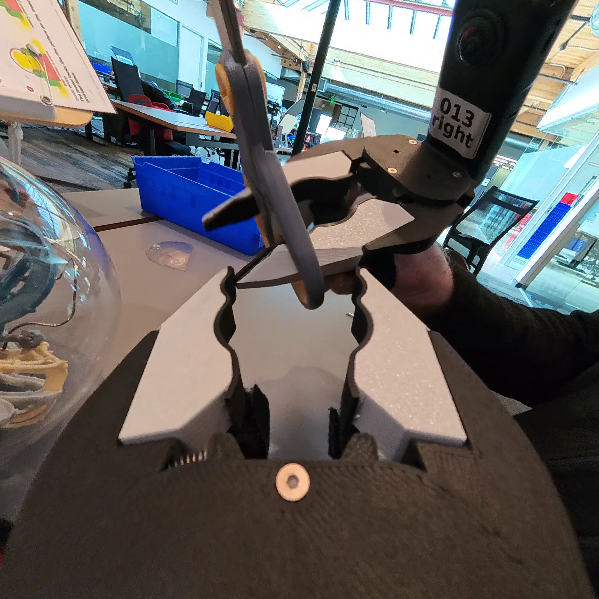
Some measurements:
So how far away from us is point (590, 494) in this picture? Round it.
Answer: 7 in
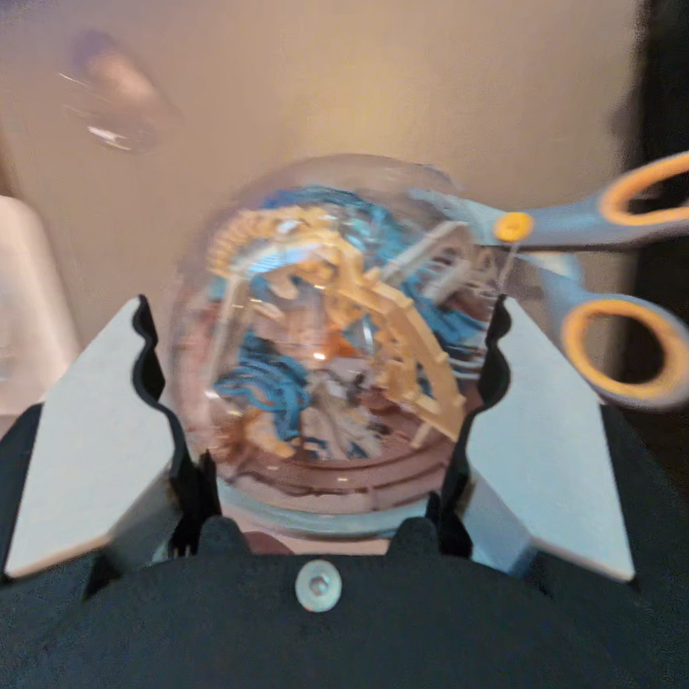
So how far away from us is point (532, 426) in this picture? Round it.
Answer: 3 in
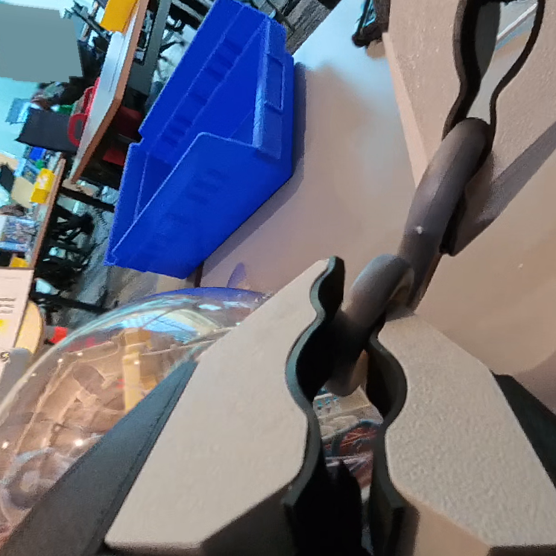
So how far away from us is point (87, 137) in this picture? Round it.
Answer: 105 in
